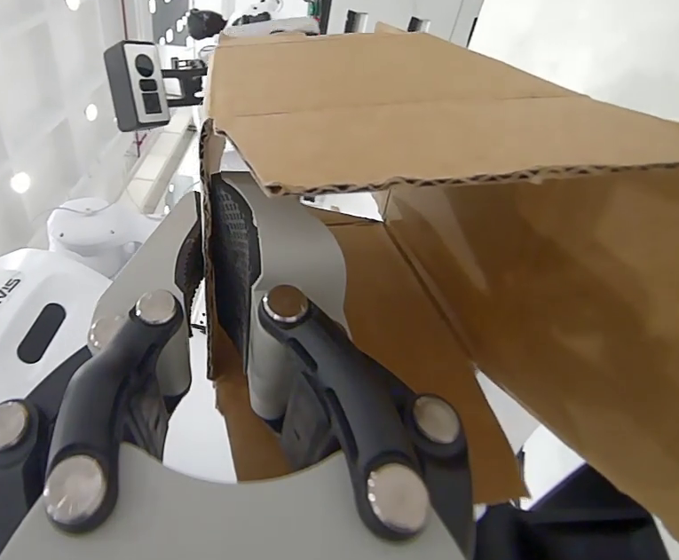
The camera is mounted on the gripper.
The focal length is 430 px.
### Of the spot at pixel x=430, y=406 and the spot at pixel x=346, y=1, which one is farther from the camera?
the spot at pixel x=346, y=1

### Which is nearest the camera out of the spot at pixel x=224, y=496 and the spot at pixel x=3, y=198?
the spot at pixel x=224, y=496

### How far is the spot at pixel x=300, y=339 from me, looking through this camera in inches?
3.2 inches

